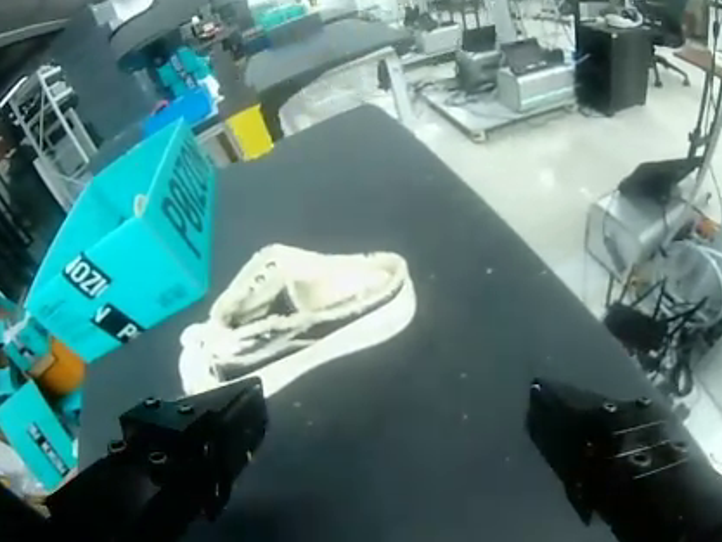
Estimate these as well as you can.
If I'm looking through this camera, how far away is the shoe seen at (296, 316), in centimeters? It's roughly 28.7 cm from the lens.
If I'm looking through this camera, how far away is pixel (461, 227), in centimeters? It's roughly 42.0 cm from the lens.
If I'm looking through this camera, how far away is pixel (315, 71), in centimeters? It's roughly 118.5 cm from the lens.
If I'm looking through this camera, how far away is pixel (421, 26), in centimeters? It's roughly 279.9 cm from the lens.
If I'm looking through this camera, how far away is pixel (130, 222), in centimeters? It's roughly 37.6 cm from the lens.
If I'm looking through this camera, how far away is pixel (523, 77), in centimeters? It's roughly 159.4 cm from the lens.
